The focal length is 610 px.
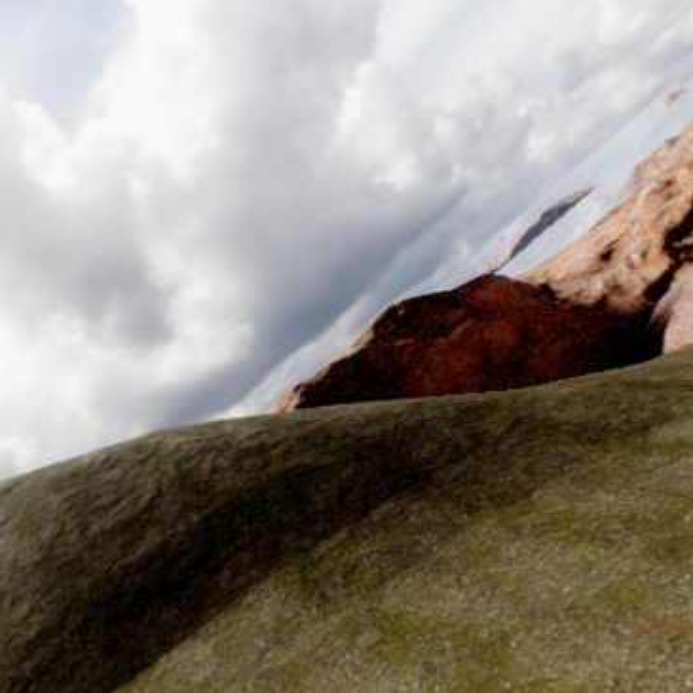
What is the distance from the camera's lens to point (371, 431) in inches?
579

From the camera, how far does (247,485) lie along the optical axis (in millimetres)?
13399

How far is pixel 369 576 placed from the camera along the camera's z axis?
9.83 meters

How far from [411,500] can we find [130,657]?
18.5 ft

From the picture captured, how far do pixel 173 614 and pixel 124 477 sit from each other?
5507mm

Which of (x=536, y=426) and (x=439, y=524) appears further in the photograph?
(x=536, y=426)

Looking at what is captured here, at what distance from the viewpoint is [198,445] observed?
629 inches

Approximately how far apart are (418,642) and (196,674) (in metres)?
3.75

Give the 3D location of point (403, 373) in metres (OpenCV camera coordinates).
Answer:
(2.64, 1.31, 27.39)

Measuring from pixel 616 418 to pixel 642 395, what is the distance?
4.25 feet

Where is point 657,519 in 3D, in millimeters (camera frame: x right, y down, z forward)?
(4428, 2472, 8154)

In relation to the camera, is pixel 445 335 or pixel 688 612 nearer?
pixel 688 612

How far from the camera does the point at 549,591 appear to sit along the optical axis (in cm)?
741

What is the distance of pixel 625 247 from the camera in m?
43.6

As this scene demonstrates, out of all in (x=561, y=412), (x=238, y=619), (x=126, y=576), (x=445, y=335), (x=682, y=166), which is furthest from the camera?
(x=682, y=166)

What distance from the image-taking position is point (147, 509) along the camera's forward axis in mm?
13643

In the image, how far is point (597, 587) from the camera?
23.0 ft

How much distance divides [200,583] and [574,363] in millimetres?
23276

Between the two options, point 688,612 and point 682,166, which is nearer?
point 688,612

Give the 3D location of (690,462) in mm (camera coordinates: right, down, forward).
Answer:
(5785, 1969, 9686)

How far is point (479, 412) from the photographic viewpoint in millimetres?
14881

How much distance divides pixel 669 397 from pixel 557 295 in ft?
98.3

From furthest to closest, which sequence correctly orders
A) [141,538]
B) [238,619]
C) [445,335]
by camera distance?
[445,335]
[141,538]
[238,619]
